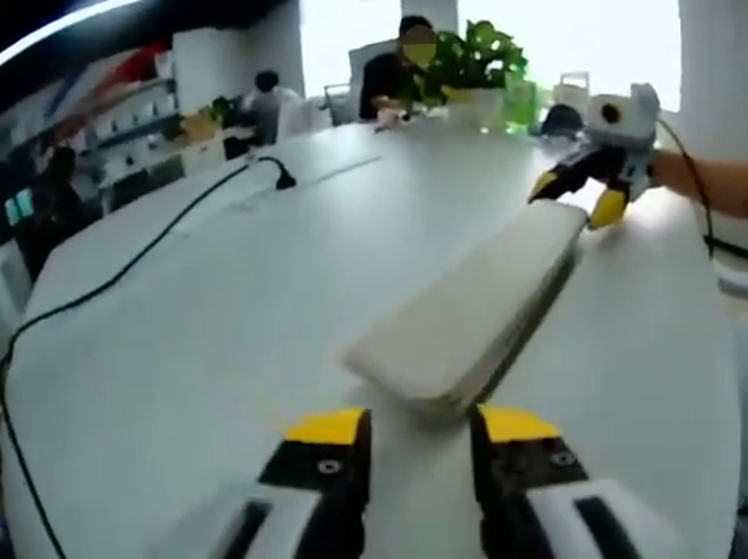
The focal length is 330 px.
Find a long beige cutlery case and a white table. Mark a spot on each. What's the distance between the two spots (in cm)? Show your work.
Long beige cutlery case: pixel (468, 310), depth ~ 16.8 cm
White table: pixel (226, 365), depth ~ 17.4 cm
Gap in the image plane ~ 15.3 cm
Depth gap = 17.4 - 16.8 = 0.6 cm
Straight-line distance = sqrt(gap in the image plane**2 + depth gap**2) = sqrt(15.3**2 + 0.6**2) = 15.3 cm
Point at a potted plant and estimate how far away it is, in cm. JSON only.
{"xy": [468, 58], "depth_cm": 85.2}
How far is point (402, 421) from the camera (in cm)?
14.4
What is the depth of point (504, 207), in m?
0.37
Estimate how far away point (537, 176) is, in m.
0.48
